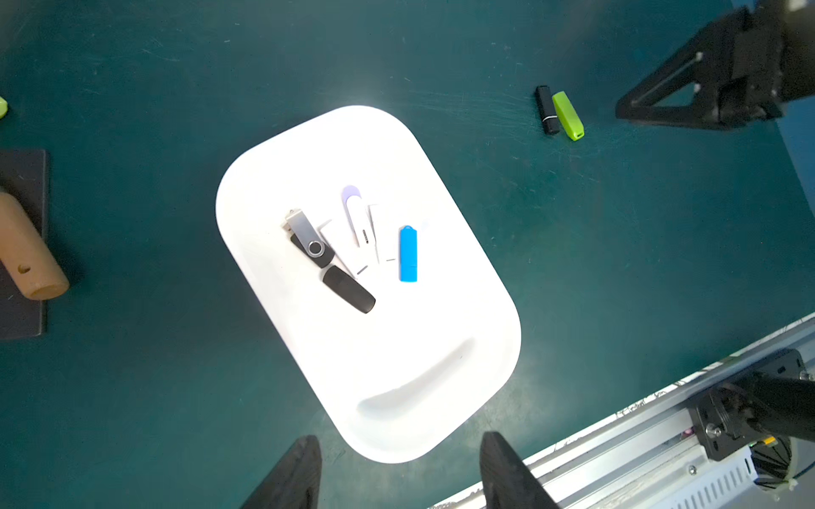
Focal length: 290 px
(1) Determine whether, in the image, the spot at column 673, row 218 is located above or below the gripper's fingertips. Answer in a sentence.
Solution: In the image, the spot at column 673, row 218 is above the gripper's fingertips.
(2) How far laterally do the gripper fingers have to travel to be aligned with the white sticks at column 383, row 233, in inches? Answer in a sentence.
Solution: The side offset from the fingertips to the white sticks at column 383, row 233 works out to 0.8 inches left.
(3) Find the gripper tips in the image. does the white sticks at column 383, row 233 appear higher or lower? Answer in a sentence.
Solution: In the image, the white sticks at column 383, row 233 appears higher than the gripper tips.
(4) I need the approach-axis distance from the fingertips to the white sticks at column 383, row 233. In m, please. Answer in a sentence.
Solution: The axial distance from the jaws to the white sticks at column 383, row 233 is 0.202 metres.
